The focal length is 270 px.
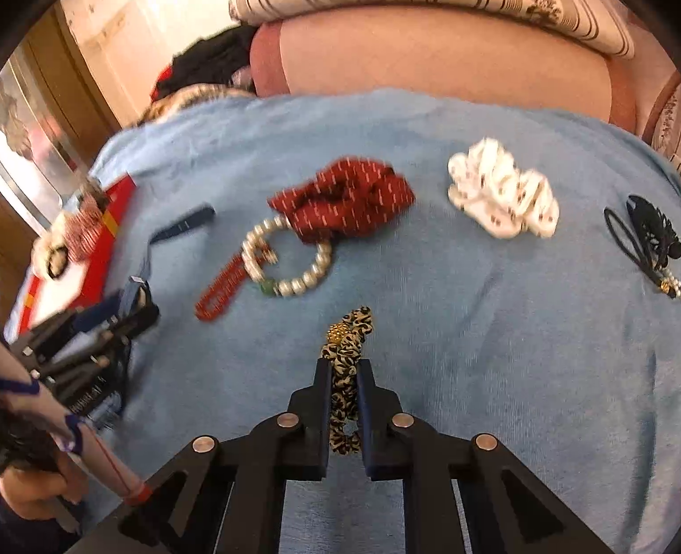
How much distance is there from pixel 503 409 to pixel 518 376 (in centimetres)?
2.1

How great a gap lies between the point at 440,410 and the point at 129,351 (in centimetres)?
21.8

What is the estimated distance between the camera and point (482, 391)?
0.407 feet

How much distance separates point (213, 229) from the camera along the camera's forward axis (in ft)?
0.744

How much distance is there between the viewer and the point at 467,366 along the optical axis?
13.4 cm

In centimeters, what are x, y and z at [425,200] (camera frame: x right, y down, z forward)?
(6.7, -6.1, 20.2)

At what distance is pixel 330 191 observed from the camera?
0.531ft

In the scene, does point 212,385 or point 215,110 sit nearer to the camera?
point 212,385

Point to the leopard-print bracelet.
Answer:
(346,345)

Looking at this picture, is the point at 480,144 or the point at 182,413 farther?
the point at 480,144

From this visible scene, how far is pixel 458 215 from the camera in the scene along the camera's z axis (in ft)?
0.625

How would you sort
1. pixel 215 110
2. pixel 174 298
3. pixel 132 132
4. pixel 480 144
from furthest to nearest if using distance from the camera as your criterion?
pixel 132 132, pixel 215 110, pixel 174 298, pixel 480 144

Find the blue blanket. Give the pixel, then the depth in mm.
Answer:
(477, 322), 146 mm

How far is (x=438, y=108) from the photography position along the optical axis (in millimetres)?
299

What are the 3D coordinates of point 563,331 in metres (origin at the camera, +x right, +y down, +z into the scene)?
(0.144, 0.032, 0.129)

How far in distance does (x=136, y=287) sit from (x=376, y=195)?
0.599 ft

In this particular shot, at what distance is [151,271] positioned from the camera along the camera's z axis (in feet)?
0.707

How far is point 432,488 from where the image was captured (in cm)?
4.5

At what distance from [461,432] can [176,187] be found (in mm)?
382
